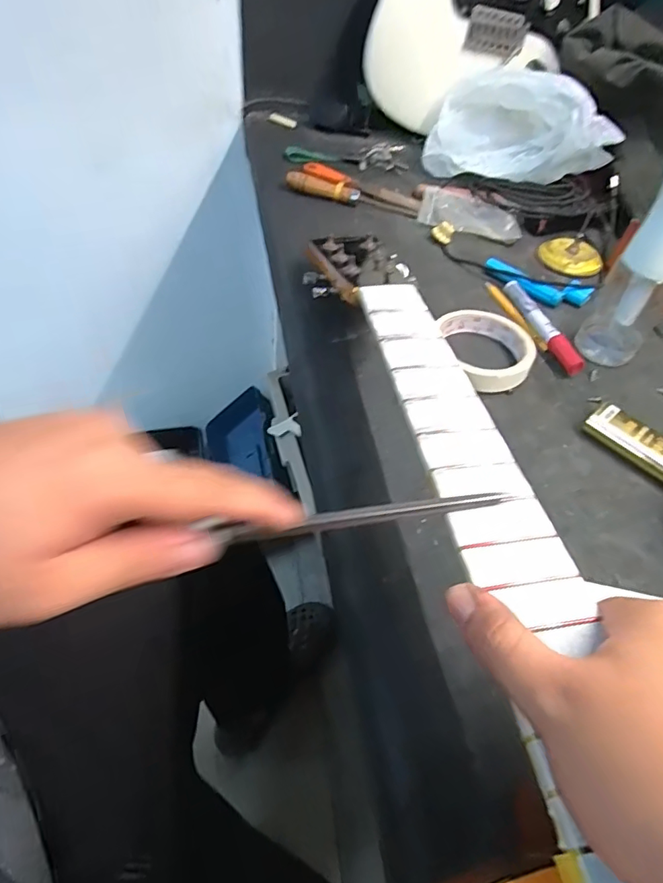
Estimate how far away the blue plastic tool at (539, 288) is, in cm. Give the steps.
Edge pixels: (483, 267), (591, 298)
Physical size across the line of sight ≈ 11.9 cm
Size in pixels = sqrt((591 - 483)^2 + (298 - 267)^2) = 112 px
Focal length ≈ 520 px
Distance = focal length * physical size / size in pixels = 520 * 11.9 / 112 = 55.2 cm
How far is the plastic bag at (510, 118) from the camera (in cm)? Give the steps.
Edge pixels: (431, 128), (624, 140)
Physical size across the line of sight ≈ 24.8 cm
Size in pixels = sqrt((624 - 431)^2 + (140 - 128)^2) = 193 px
Distance = focal length * physical size / size in pixels = 520 * 24.8 / 193 = 66.8 cm
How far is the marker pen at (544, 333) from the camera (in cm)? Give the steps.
Edge pixels: (506, 282), (580, 372)
Physical size across the line of sight ≈ 11.2 cm
Size in pixels = sqrt((580 - 506)^2 + (372 - 282)^2) = 117 px
Distance = focal length * physical size / size in pixels = 520 * 11.2 / 117 = 49.8 cm
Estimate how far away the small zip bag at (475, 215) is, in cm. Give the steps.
Edge pixels: (420, 204), (521, 229)
Physical size across the line of sight ≈ 12.6 cm
Size in pixels = sqrt((521 - 420)^2 + (229 - 204)^2) = 104 px
Distance = focal length * physical size / size in pixels = 520 * 12.6 / 104 = 63.0 cm
